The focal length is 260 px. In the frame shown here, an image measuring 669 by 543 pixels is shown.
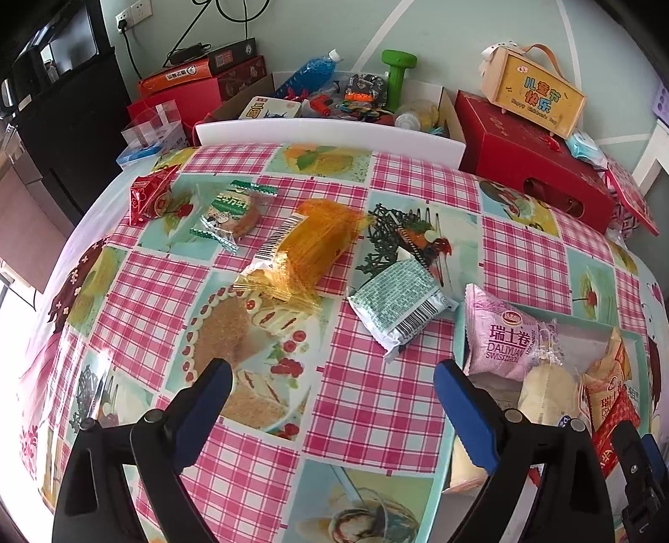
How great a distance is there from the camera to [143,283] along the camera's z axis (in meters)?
0.22

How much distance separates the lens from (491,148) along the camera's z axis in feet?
1.03

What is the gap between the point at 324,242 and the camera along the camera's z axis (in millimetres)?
192

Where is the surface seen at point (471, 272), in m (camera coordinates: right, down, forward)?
(0.128, 0.000, 0.222)

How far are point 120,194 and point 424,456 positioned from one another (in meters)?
0.51

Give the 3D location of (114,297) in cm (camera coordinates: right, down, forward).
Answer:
(-24.1, 2.4, 21.0)

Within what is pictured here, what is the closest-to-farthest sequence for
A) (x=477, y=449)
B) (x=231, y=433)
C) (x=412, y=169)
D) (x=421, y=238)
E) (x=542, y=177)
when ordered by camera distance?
1. (x=477, y=449)
2. (x=231, y=433)
3. (x=421, y=238)
4. (x=412, y=169)
5. (x=542, y=177)

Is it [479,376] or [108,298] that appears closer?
[479,376]

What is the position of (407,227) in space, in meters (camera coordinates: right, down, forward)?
(0.070, -0.043, 0.245)

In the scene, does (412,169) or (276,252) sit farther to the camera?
(412,169)

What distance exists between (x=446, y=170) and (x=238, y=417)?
337 mm

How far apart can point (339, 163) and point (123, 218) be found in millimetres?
298

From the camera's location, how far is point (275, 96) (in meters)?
0.50

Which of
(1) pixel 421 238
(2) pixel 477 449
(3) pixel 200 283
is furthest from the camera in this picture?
(1) pixel 421 238

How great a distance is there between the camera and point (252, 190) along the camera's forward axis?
0.803 ft

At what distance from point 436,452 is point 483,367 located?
70 mm

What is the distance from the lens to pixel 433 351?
0.19 metres

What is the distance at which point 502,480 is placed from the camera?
0.04 m

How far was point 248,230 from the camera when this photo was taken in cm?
24.5

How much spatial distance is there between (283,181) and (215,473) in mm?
286

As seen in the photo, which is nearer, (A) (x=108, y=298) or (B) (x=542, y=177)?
(A) (x=108, y=298)

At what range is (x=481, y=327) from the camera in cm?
15.6

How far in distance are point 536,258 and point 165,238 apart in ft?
1.35
